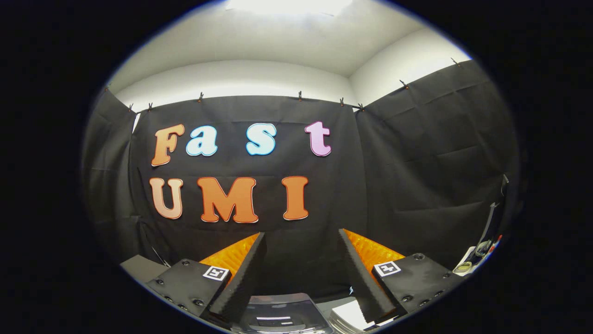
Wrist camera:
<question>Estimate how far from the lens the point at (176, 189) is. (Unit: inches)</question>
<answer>~30.1 in</answer>
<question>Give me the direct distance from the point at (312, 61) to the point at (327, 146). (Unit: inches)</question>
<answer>~71.3 in</answer>
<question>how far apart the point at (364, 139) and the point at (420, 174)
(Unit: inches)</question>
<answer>~23.8 in</answer>
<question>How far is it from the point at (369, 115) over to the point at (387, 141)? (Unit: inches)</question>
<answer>~15.4 in</answer>
